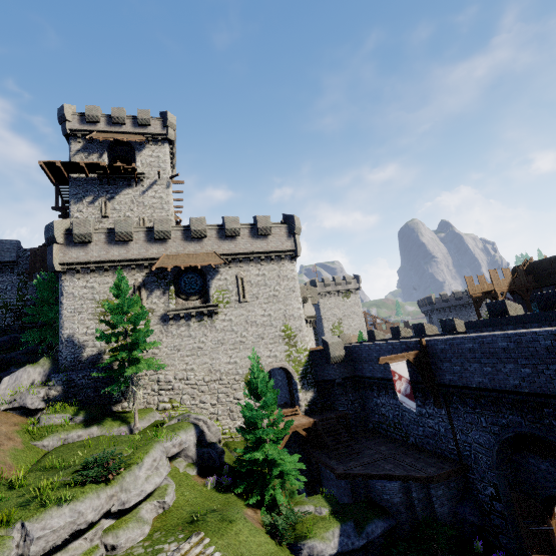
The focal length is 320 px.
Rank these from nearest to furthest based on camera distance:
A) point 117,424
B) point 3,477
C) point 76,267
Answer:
1. point 3,477
2. point 117,424
3. point 76,267

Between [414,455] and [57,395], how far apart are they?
78.2 feet

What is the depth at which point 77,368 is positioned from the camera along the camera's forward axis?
23.3 m

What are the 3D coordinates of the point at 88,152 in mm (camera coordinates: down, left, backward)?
(-13089, 19805, -32365)

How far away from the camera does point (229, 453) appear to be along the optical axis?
22725mm

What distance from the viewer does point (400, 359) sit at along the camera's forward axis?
19283mm

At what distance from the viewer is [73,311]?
2403 centimetres

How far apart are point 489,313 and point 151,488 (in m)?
21.3

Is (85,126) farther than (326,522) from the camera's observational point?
Yes

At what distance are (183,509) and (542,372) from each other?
56.4ft

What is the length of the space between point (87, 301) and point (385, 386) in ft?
77.9

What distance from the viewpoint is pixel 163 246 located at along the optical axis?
26.8 metres

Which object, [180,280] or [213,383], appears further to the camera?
[180,280]

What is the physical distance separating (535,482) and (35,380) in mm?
30182

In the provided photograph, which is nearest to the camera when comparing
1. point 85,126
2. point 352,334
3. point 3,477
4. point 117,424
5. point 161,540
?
point 161,540

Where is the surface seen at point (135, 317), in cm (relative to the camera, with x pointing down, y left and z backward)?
(260, 958, -2135)

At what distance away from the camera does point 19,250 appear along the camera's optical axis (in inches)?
1388

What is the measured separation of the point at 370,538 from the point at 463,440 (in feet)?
24.5

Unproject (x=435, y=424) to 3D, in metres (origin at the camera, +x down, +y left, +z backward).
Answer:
(9.12, -9.80, -20.76)

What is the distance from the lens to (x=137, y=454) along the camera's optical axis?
15964 millimetres

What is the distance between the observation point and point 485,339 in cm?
1643

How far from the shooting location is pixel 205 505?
52.9 feet
